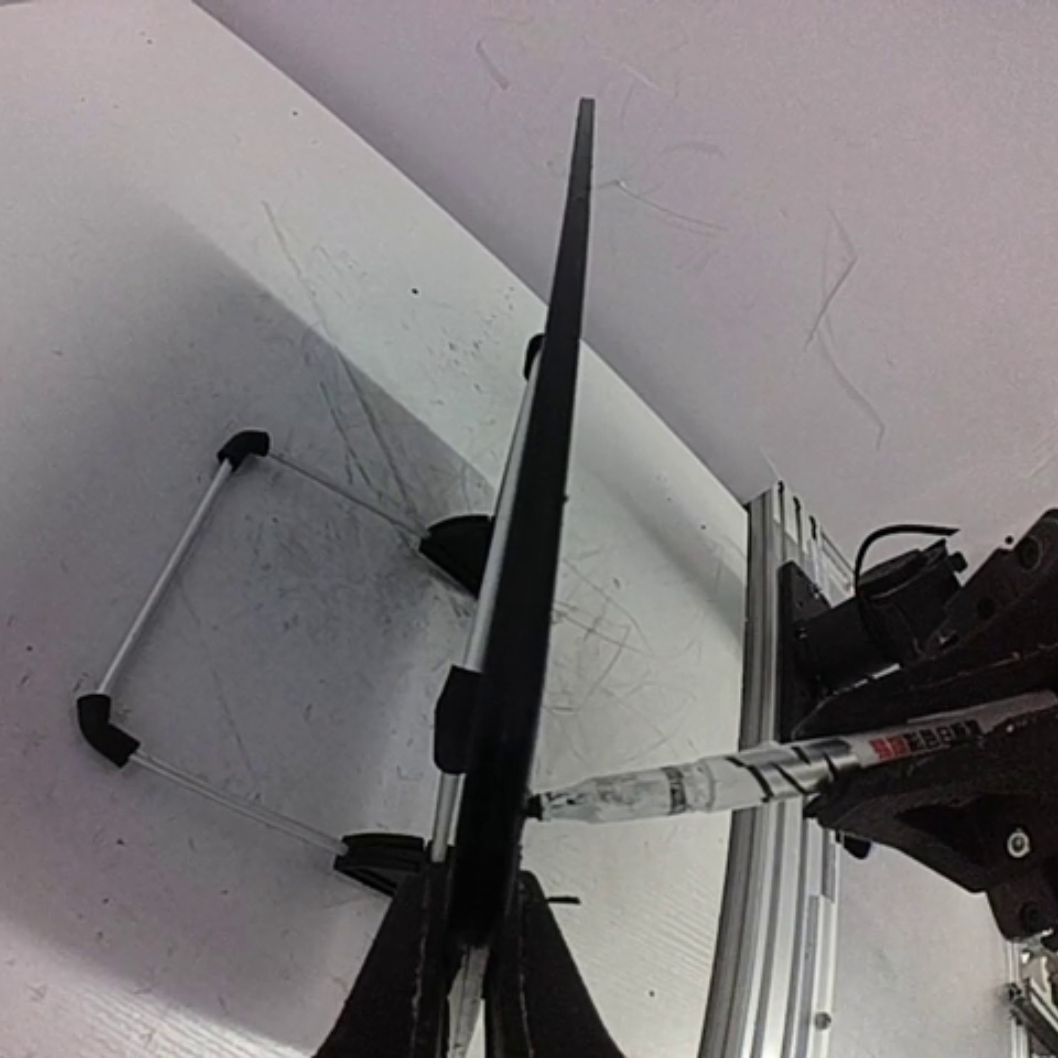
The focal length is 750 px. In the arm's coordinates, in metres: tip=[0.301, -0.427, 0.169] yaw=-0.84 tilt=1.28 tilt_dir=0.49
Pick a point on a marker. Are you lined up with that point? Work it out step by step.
Marker: pixel (770, 772)
Spot straight below the gripper: (150, 968)
Offset right in the image ≈ 0.047 m
Offset up in the image ≈ 0.021 m
Image right, in the arm's axes = (cos(yaw), sin(yaw)) = (cos(-0.84), sin(-0.84)) = (0.667, -0.745)
Image up, in the arm's axes = (-sin(yaw), cos(yaw)) = (0.745, 0.667)
Move = offset right × image right + offset up × image up = 0.047 × (0.667, -0.745) + 0.021 × (0.745, 0.667) = (0.047, -0.021) m
Target = tip + move = (0.301, -0.427) + (0.047, -0.021) = (0.348, -0.448) m
Distance to move = √(0.047² + (-0.021)²) = 0.051 m
Lined up (within 0.02 m)? 0.051 ≥ 0.02, so no
